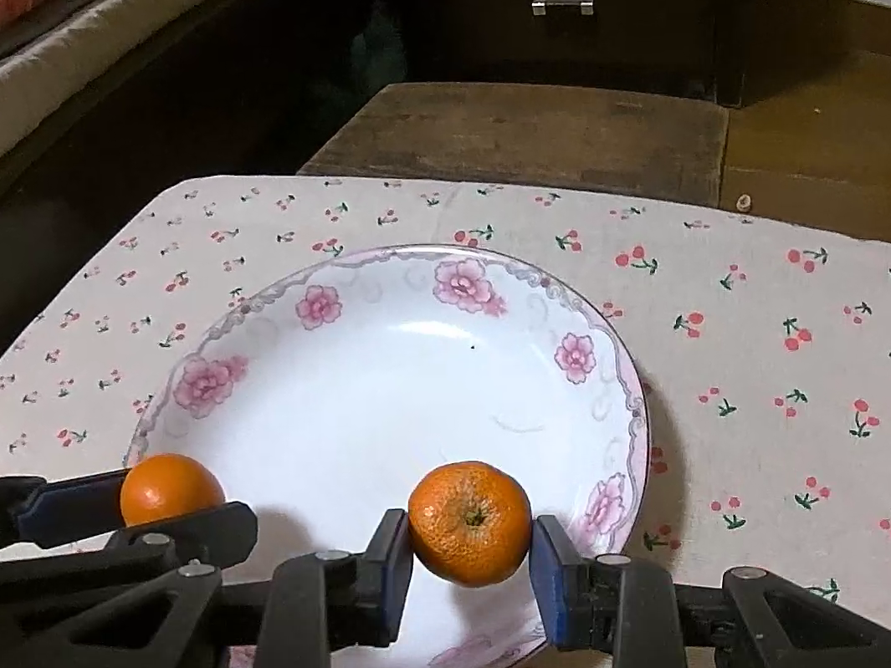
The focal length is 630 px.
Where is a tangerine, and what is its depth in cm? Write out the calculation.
Pixel: (468, 513)
Opposite edges: (469, 461), (469, 586)
Span in pixels = 586 - 461 = 125 px
Physical span ≈ 3.0 cm
Depth = focal length * physical span / span in pixels = 630 * 3.0 / 125 = 15.1 cm
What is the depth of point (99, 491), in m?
0.170
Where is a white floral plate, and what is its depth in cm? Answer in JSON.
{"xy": [380, 366], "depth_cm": 25.6}
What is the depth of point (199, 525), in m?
0.159
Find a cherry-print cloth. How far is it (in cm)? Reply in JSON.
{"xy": [882, 427], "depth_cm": 20.4}
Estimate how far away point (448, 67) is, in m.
0.945
